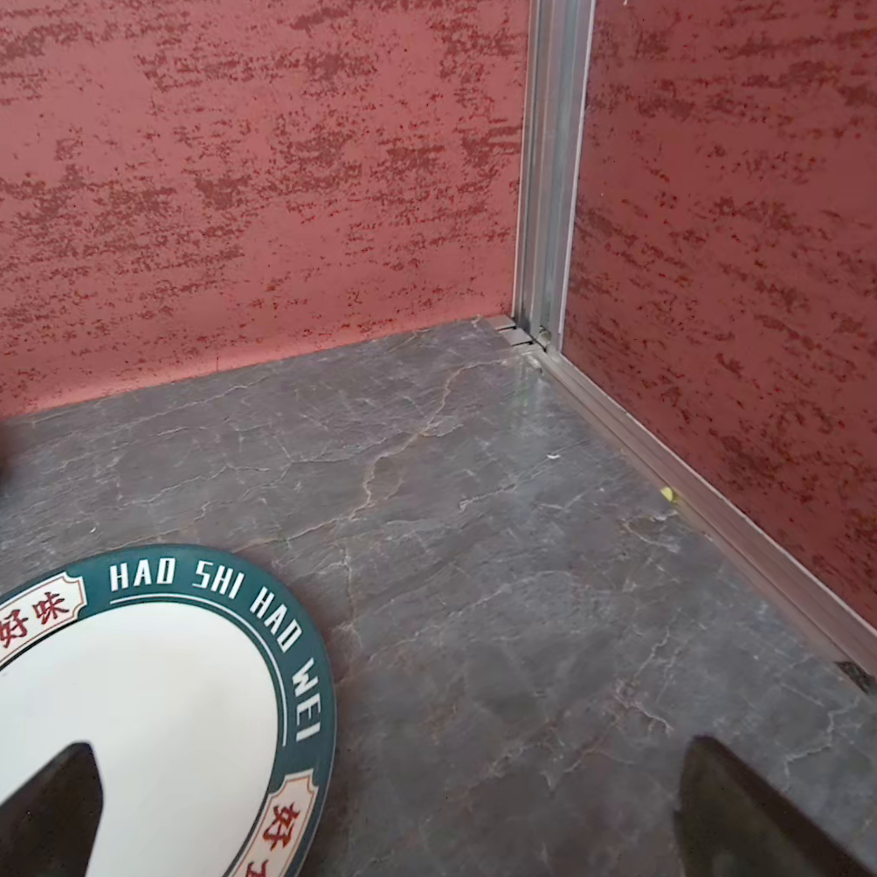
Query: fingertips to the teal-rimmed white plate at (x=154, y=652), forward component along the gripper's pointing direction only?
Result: 4.9in.
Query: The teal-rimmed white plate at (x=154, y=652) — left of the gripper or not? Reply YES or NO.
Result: YES.
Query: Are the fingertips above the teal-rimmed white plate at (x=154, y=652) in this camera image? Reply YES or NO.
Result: NO.
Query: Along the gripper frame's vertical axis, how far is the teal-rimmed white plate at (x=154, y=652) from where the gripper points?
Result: Down 3.9in.
